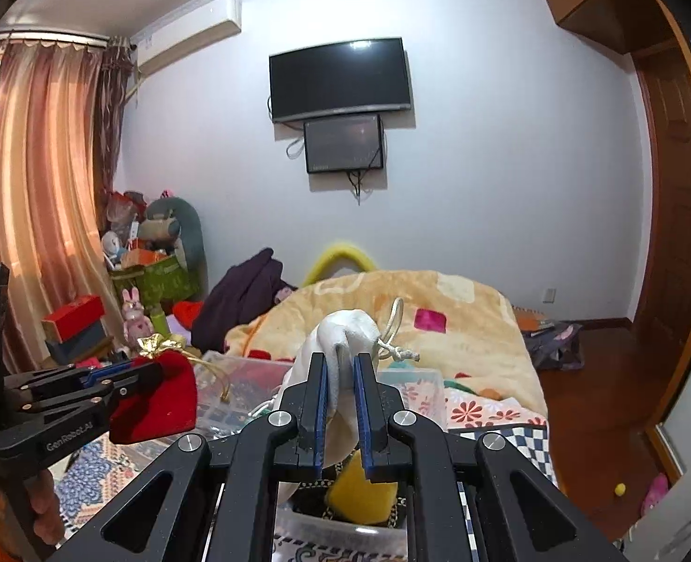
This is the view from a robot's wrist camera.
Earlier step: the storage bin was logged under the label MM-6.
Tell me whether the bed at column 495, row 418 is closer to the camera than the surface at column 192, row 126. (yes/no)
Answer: Yes.
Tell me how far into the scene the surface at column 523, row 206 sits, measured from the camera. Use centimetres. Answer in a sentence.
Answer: The surface at column 523, row 206 has a depth from the camera of 134 centimetres.
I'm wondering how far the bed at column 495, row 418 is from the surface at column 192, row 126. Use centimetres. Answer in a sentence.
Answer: distance from the surface at column 192, row 126 to the bed at column 495, row 418 is roughly 202 centimetres
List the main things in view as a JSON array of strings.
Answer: ["grippers", "red pouch", "white drawstring bag", "clear plastic bin", "yellow object in the bin", "bed", "blanket", "wall-mounted screen", "air conditioner", "curtains", "pink rabbit figure", "wooden door"]
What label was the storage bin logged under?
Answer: MM-6
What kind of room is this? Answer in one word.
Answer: Bedroom
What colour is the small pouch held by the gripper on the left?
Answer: Red with gold ties
